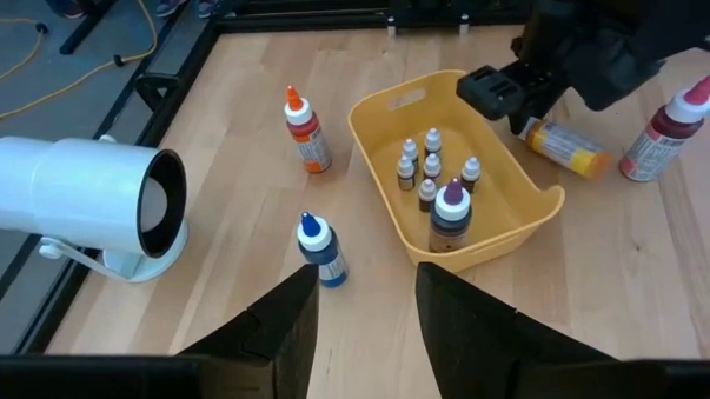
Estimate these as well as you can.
1. If y coordinates were measured upward from the bottom edge of the photo, which of the orange bottle at (303, 124) or the blue bottle at (316, 237) would have the larger y?
The orange bottle.
2. If a wipe transition reveals the image starting from the right edge, is the gripper revealed after or before the orange bottle at (303, 124)?
Before.
3. If a banner gradually covered the image from the bottom up, which of the blue bottle at (316, 237) or the orange bottle at (303, 124) would be hidden first?
The blue bottle.
